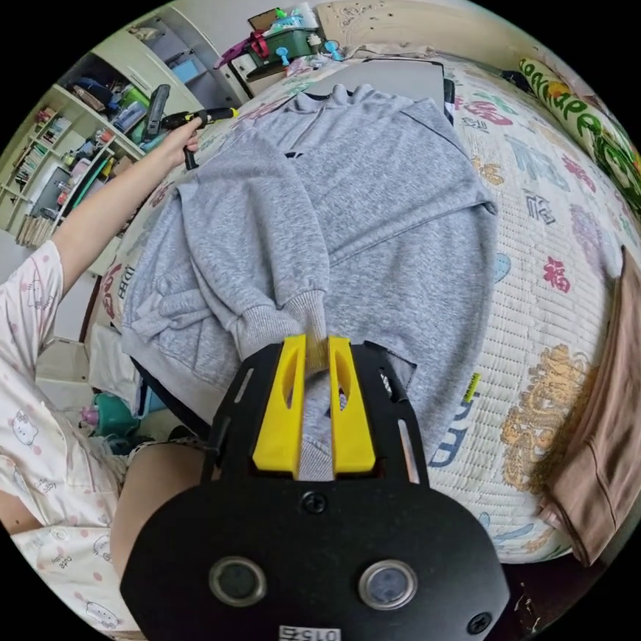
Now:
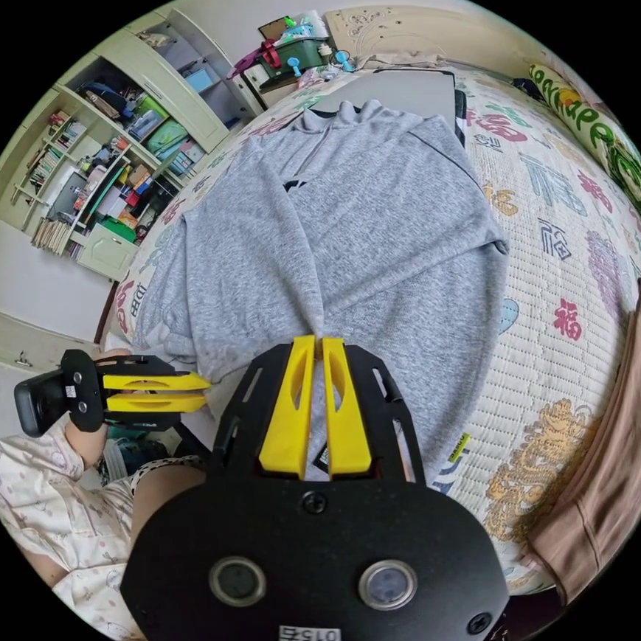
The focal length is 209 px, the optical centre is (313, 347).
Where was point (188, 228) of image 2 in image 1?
[183, 200]
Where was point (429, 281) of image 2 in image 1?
[428, 232]
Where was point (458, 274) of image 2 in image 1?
[453, 228]
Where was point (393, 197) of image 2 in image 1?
[389, 164]
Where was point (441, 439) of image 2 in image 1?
[453, 379]
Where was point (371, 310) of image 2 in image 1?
[375, 258]
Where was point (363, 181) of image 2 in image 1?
[359, 150]
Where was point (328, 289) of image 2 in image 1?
[332, 241]
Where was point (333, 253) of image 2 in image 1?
[334, 210]
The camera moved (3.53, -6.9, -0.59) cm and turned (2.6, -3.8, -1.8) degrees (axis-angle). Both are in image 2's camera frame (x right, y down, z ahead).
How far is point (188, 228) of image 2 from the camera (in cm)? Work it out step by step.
In image 1: (183, 200)
Lens distortion: too large to triangulate
Depth ~ 62.0 cm
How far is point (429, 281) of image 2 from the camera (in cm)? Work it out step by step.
In image 1: (428, 232)
Lens distortion: too large to triangulate
Depth ~ 29.5 cm
